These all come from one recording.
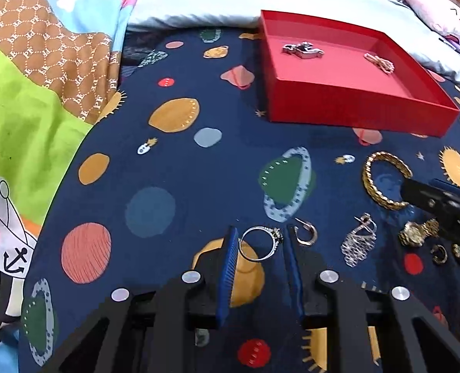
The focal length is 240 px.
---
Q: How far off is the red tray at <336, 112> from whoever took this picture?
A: Approximately 0.203 m.
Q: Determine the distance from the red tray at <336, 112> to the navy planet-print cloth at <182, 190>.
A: Roughly 0.157 m in a straight line.
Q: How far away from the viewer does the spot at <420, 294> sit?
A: It's about 0.126 m away.
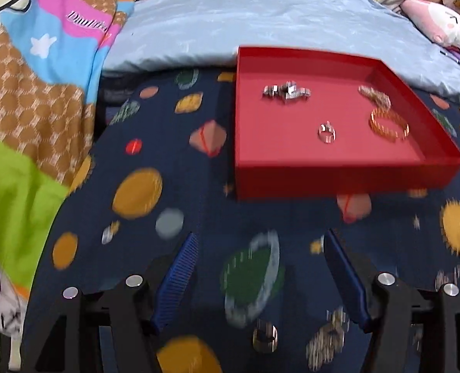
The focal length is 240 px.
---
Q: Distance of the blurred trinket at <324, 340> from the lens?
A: 0.132 m, roughly.
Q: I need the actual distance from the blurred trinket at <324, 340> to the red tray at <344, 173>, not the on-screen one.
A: It comes to 0.128 m.
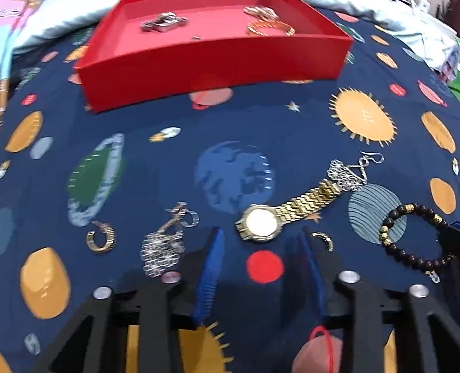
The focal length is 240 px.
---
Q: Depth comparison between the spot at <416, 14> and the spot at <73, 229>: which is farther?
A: The spot at <416, 14> is more distant.
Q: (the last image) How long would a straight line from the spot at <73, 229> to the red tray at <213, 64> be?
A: It's about 0.158 m.
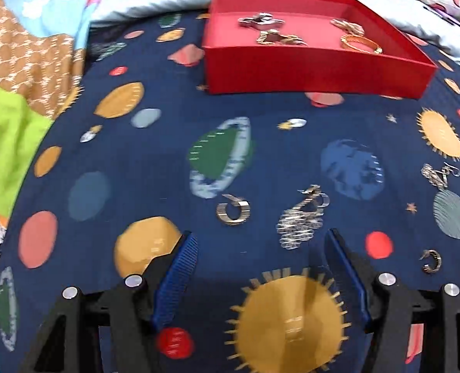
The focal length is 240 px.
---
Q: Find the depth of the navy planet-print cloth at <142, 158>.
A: Around 0.173 m.
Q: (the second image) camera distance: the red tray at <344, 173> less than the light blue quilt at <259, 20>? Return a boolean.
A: true
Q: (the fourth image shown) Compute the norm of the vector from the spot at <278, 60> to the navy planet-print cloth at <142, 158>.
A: ~0.133 m
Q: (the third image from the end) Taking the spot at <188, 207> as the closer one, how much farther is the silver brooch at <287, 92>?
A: Just about 0.086 m.
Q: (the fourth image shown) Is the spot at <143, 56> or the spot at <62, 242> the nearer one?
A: Closer: the spot at <62, 242>
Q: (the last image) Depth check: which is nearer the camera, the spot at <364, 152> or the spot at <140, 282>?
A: Looks like the spot at <140, 282>.
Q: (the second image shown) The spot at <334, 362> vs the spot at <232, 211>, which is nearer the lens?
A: Looks like the spot at <334, 362>.
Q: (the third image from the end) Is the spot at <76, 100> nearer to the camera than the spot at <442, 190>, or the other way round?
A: The nearer one is the spot at <442, 190>.
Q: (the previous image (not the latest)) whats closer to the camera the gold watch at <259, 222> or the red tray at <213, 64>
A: That would be the gold watch.
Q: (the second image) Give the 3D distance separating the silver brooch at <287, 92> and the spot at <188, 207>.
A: Estimated: 0.200 m.
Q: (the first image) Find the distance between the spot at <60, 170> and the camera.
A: 0.232 m or so.
